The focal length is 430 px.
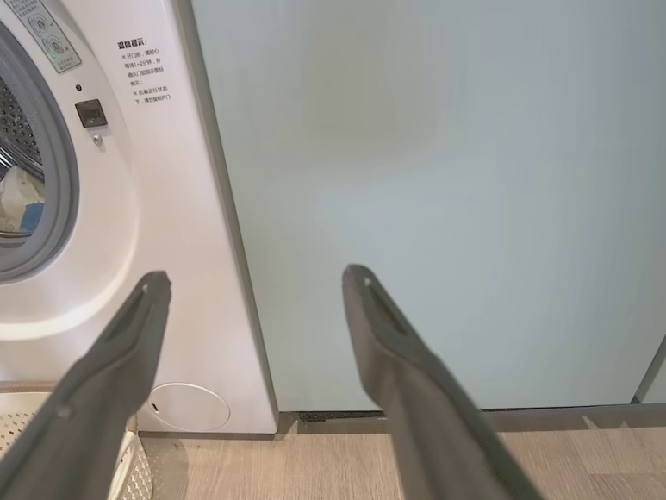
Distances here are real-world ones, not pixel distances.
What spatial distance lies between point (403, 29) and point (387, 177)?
11.4 cm

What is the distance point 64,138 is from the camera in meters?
0.343

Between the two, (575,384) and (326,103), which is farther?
(575,384)

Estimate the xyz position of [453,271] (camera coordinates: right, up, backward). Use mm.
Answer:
(113, -21, -427)

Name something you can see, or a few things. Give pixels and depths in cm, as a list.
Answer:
- pale-green cabinet [483, 158]: 35.8 cm

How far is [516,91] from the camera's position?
0.327 metres

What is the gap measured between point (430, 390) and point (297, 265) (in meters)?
0.341

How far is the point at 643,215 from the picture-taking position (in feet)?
1.309

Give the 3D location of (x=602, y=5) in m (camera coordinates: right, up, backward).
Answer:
(0.179, 0.163, -0.296)

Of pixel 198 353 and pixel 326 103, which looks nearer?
pixel 326 103

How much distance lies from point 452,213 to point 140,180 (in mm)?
277

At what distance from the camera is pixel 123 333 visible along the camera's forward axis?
3.11 inches

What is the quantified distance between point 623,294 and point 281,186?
0.349 m

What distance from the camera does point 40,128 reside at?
331 mm

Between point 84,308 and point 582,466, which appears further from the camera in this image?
point 582,466

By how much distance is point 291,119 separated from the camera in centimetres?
32.6

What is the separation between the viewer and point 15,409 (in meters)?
0.526

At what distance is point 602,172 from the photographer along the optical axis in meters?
0.372
